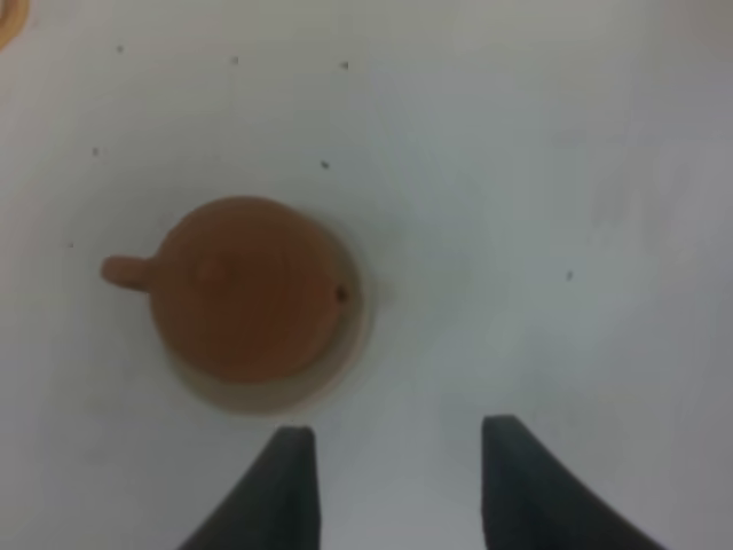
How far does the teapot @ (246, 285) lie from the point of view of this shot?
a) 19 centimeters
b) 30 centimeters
b
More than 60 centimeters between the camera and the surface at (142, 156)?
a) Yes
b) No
b
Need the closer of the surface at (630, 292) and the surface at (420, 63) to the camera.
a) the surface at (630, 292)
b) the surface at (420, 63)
a
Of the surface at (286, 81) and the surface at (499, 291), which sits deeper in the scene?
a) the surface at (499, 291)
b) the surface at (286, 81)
b
